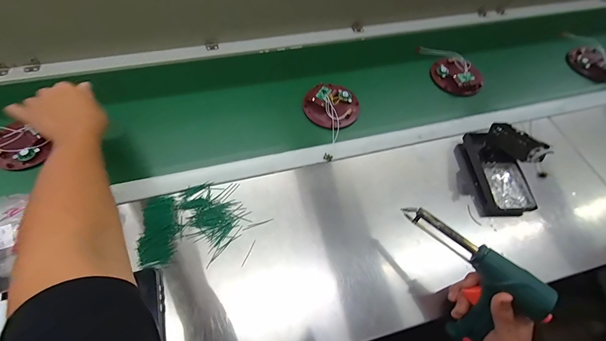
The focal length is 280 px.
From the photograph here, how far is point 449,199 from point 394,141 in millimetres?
150

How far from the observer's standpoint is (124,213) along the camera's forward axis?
0.460 m

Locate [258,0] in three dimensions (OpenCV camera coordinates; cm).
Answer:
(-15.1, -58.0, 95.5)

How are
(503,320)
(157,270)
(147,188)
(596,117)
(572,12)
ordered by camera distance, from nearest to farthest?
1. (503,320)
2. (157,270)
3. (147,188)
4. (596,117)
5. (572,12)

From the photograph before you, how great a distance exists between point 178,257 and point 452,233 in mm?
478

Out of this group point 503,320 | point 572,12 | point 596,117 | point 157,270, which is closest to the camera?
point 503,320

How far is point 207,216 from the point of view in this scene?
1.569ft

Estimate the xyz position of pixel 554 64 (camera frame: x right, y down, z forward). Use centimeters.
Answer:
(67.5, -28.5, 75.1)

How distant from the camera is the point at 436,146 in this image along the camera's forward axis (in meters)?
0.573

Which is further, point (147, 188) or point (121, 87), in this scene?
point (121, 87)

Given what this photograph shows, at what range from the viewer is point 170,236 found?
45.8cm

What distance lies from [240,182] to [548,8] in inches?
40.55

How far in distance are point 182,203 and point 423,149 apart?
0.467 meters

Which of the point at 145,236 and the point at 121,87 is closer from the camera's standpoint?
the point at 145,236

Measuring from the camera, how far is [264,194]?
0.501 meters

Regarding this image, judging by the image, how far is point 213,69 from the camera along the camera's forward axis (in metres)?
0.770

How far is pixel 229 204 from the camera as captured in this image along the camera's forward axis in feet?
1.608

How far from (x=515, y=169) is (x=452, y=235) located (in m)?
0.273

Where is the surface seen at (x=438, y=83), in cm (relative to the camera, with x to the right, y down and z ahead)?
(32.5, -20.9, 67.2)

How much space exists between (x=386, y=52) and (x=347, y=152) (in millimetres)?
379

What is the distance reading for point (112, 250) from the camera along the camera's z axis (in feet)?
0.875

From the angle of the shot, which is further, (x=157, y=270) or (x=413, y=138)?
(x=413, y=138)

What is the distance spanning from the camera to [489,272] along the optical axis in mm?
339
